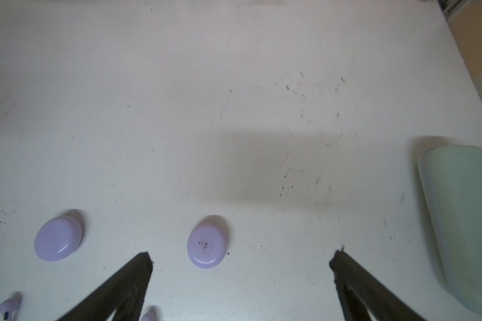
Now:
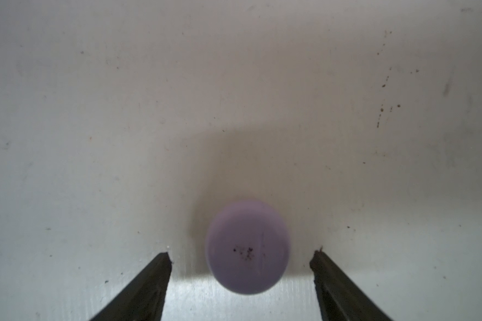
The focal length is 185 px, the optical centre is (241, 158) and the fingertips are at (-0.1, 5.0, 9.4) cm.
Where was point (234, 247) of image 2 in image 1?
[199, 241]
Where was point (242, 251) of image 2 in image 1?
[202, 244]
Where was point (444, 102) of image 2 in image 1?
[316, 187]
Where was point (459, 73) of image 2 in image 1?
[324, 174]
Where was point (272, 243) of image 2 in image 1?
[216, 242]
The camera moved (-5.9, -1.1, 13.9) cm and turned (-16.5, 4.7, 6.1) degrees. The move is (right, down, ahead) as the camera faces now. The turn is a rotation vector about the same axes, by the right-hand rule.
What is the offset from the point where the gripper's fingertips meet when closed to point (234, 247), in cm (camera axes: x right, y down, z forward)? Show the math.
Same point in image 1: (199, 241)
Lens distortion: small, but non-square pixels can throw off triangulation
Depth ~ 10.1 cm
Right of the camera ~ -0.4 cm
Down from the camera ~ 4.6 cm
Offset = (right, down, depth) - fingertips = (-0.4, 4.6, 10.1) - (-0.1, 5.0, 9.4) = (-0.3, -0.4, 0.7) cm
If I closed now, would that point be between the fingertips? maybe
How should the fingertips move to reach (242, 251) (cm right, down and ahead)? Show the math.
Same point in image 1: (202, 244)
Lens distortion: small
With the camera's turn undone = (202, 244) rotated by (16.5, -4.7, -6.1) degrees = (196, 190)
Disparity in y = 190 - 251 = -61 px
Pixels from centre = 190 - 158 = 32 px
Depth = (focal length * move down - pixels from centre * move ahead) / disparity = (185 * (-1.1) - 32 * 13.9) / (-61) = (-203.5 - 444.8) / (-61) = -648.3 / (-61) = 10.6 cm
Right of the camera ~ 0.1 cm
Down from the camera ~ 5.0 cm
Offset = (right, down, depth) - fingertips = (0.1, 5.0, 10.6) - (-0.1, 5.0, 9.4) = (0.2, 0.0, 1.2) cm
If I closed now, would that point be between the fingertips? maybe
